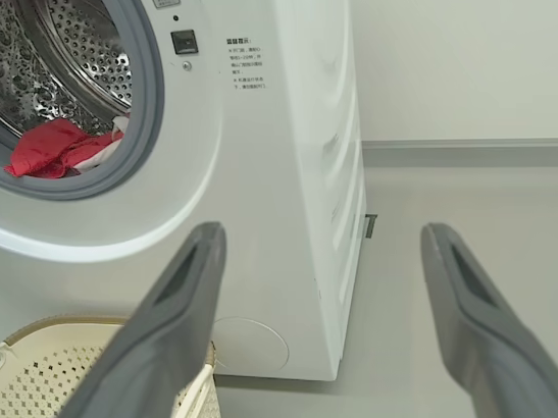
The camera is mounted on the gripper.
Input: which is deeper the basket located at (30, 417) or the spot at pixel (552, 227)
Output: the spot at pixel (552, 227)
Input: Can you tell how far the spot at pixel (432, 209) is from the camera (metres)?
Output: 0.893 metres
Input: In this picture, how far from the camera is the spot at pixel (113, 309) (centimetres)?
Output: 58.3 centimetres
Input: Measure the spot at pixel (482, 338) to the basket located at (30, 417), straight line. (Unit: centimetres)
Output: 63.0 centimetres
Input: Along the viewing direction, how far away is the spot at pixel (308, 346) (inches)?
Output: 21.9 inches
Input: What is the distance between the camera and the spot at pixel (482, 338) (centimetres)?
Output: 7.3 centimetres
